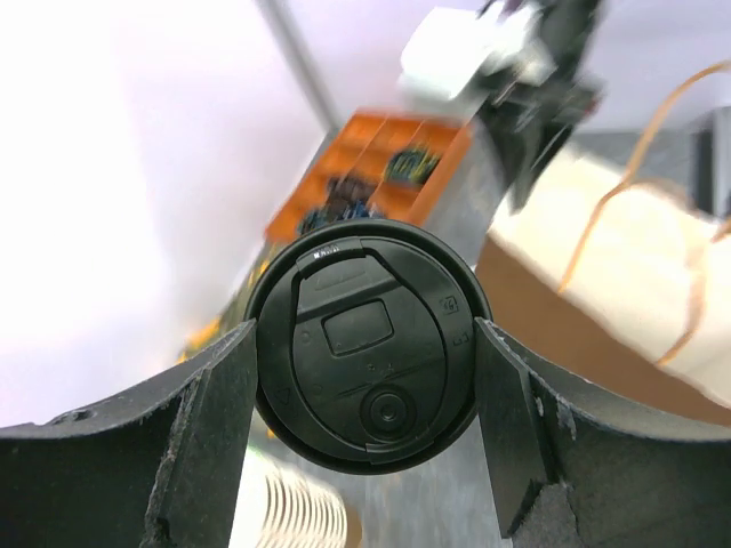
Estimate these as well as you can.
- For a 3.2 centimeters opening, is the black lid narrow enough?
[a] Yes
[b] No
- [b] No
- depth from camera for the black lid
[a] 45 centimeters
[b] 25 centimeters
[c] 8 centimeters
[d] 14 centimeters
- [d] 14 centimeters
